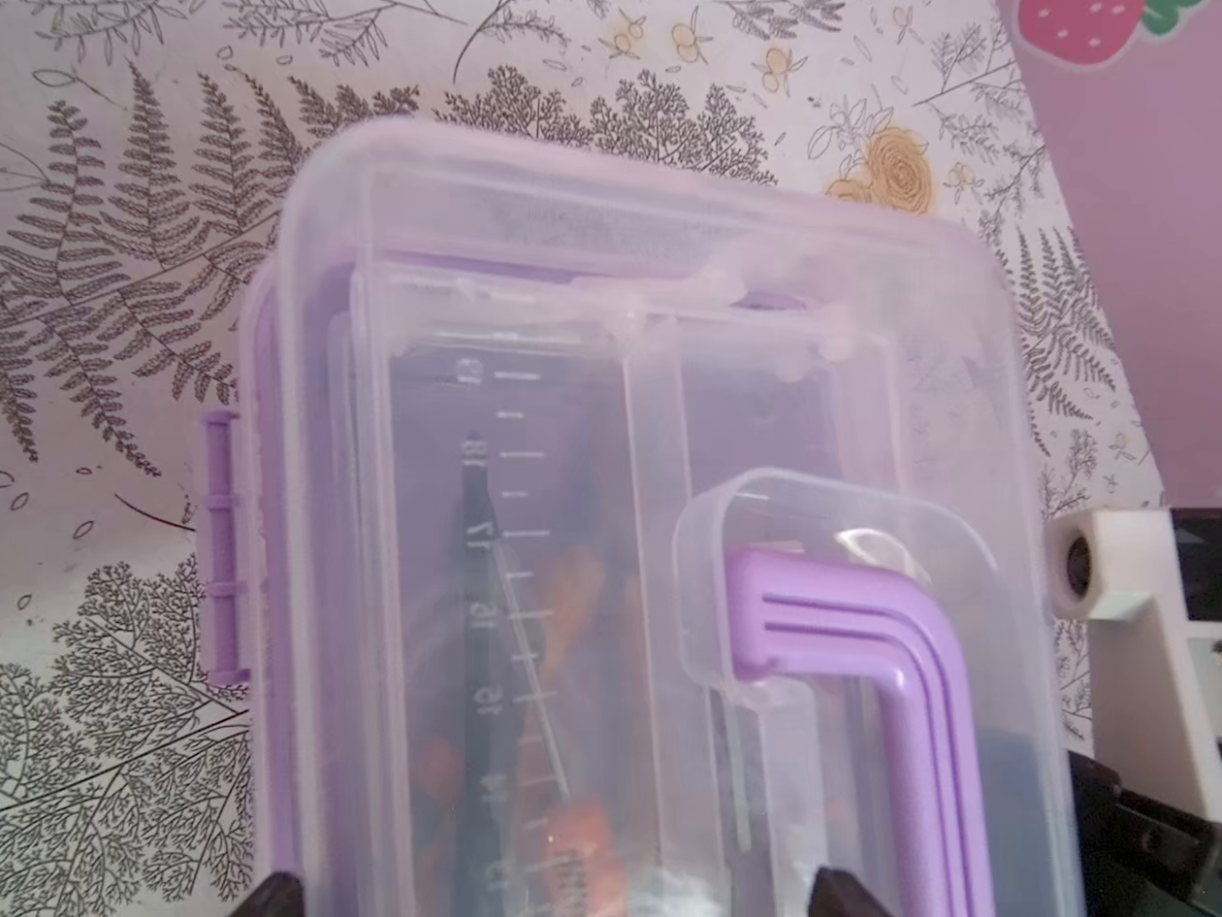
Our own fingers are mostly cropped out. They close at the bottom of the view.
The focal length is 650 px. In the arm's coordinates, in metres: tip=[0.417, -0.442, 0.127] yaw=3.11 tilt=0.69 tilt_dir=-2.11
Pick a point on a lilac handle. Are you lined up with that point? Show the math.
Lilac handle: at (817, 616)
Spot straight below the gripper: (412, 757)
Offset right in the picture ≈ 0.045 m
Offset up in the picture ≈ 0.038 m
Picture right, in the arm's axes = (cos(yaw), sin(yaw)) = (cos(3.11), sin(3.11)) = (-1.000, 0.032)
Picture up, in the arm's axes = (-sin(yaw), cos(yaw)) = (-0.032, -1.000)
Move = offset right · picture right + offset up · picture up = 0.045 · (-1.000, 0.032) + 0.038 · (-0.032, -1.000) = (-0.046, -0.037) m
Goal = tip + move = (0.417, -0.442) + (-0.046, -0.037) = (0.371, -0.479) m
Length of the move = √((-0.046)² + (-0.037)²) = 0.059 m
Lined up (within 0.02 m)? 0.059 ≥ 0.02, so no
